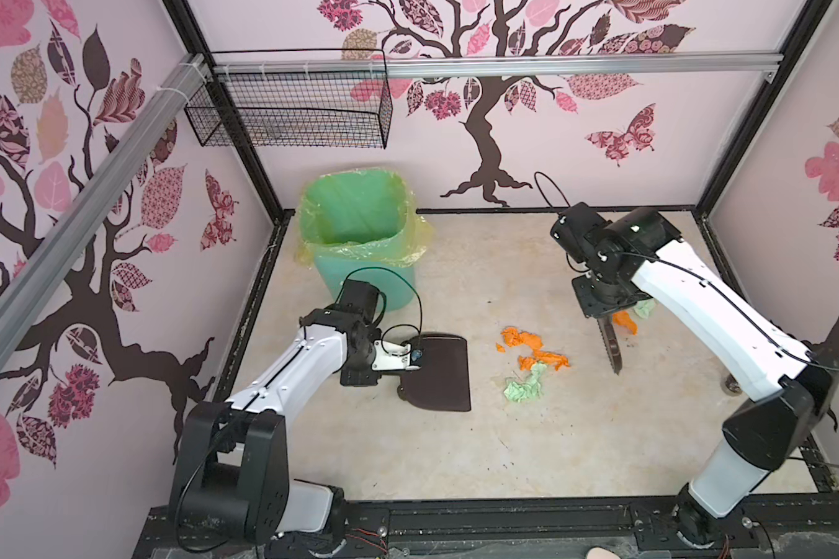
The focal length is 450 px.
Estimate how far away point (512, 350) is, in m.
0.972
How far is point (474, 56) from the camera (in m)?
0.943
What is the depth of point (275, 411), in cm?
46.1
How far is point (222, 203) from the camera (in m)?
1.015
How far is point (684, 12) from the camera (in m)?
0.884
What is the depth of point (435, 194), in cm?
125.1
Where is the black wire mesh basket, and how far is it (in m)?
(256, 98), 0.952 m
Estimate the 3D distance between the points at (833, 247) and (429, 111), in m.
0.863
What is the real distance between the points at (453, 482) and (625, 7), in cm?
95.0
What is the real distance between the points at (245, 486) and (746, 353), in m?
0.507
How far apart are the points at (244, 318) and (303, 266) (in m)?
0.324
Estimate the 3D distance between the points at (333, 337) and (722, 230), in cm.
107.9
